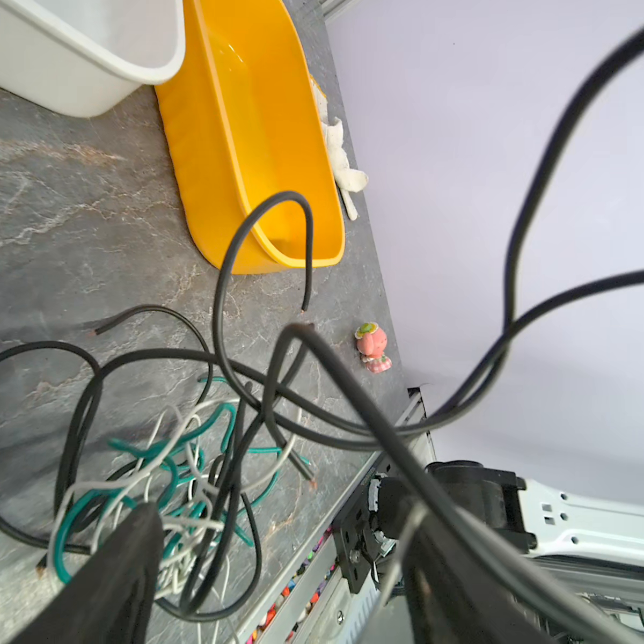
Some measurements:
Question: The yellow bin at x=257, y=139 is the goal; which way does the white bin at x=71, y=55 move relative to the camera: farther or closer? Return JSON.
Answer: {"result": "farther"}

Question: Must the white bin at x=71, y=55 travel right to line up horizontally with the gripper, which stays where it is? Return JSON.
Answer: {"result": true}

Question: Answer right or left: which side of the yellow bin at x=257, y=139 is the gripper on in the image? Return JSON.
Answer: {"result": "right"}

